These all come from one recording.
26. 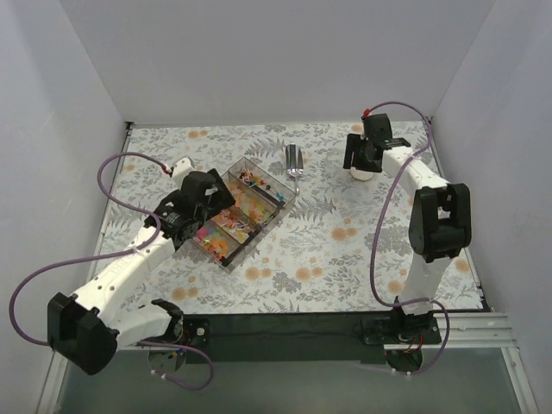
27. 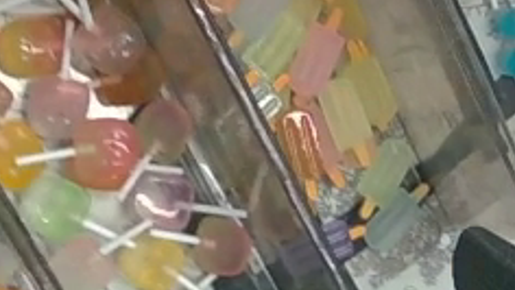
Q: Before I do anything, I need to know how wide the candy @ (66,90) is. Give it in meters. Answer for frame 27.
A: A gripper closing on the candy @ (66,90) needs an opening of about 0.022 meters.
